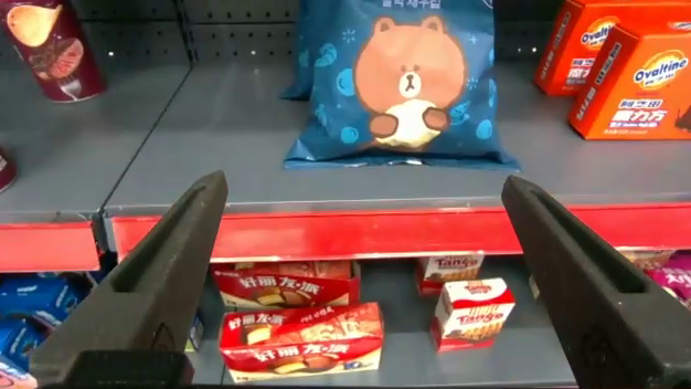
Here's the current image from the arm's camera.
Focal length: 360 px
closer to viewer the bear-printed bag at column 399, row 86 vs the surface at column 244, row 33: The bear-printed bag at column 399, row 86
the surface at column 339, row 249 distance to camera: 29.8 centimeters
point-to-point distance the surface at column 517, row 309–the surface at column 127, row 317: 73.5 centimeters
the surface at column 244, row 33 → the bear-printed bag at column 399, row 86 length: 28.7 centimeters
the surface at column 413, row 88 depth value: 27.9 centimeters
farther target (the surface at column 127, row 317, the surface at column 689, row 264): The surface at column 689, row 264
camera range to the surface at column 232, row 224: 28.7 centimeters
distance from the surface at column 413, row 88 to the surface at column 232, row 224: 17.8 centimeters
